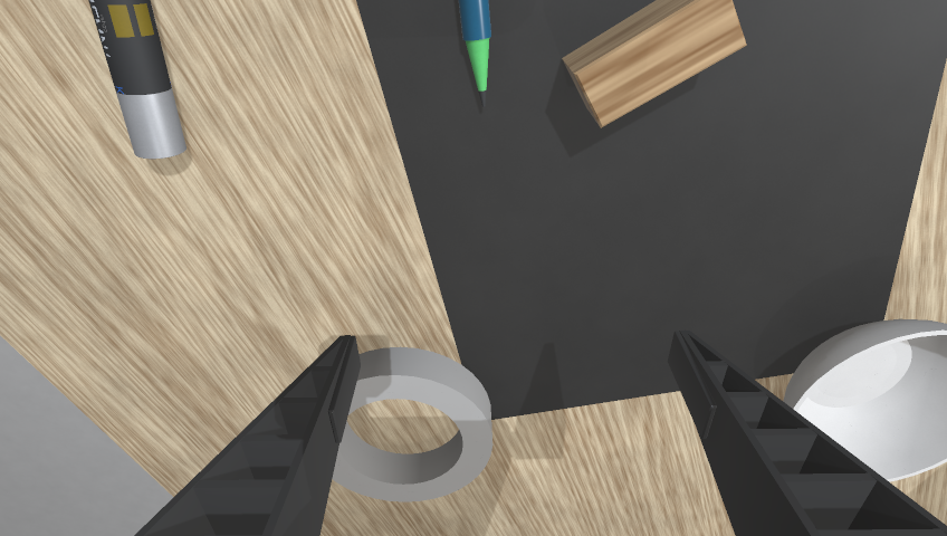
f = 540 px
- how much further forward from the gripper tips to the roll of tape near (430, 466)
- Roughly 9.7 centimetres
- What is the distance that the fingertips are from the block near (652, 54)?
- Roughly 12.4 centimetres
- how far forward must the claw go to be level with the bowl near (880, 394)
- Roughly 11.1 centimetres
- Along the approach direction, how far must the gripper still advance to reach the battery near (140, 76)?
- Roughly 9.4 centimetres
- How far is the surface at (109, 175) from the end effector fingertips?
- Roughly 22.0 centimetres
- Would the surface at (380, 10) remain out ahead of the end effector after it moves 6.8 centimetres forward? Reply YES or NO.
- YES
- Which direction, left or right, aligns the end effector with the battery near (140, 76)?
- Left
